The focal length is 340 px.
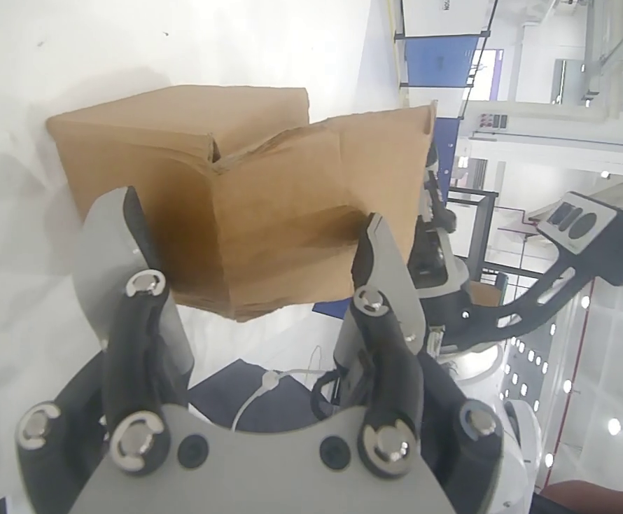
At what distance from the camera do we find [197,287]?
0.12m

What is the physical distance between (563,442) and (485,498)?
750.1cm

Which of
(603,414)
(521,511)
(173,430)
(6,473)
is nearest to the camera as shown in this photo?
(173,430)

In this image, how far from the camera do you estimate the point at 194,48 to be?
0.598ft

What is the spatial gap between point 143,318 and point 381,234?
0.268 feet

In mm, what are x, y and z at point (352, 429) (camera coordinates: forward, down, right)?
(69, 33, 8)

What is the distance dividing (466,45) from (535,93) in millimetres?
2195

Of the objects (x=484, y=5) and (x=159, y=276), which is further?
(x=484, y=5)

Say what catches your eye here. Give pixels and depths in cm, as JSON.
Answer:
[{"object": "carton", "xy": [224, 180], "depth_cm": 9.7}]

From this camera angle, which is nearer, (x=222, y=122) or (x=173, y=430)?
(x=173, y=430)

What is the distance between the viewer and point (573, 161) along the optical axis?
15.971 ft

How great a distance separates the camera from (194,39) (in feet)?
0.59

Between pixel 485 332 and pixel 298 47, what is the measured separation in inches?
12.01

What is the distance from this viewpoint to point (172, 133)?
95 millimetres

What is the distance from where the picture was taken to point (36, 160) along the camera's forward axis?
11.4 cm

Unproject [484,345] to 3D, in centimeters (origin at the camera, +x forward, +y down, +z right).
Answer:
(23.8, 5.7, 11.2)

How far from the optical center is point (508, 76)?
5.41m

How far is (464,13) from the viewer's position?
3.56 meters
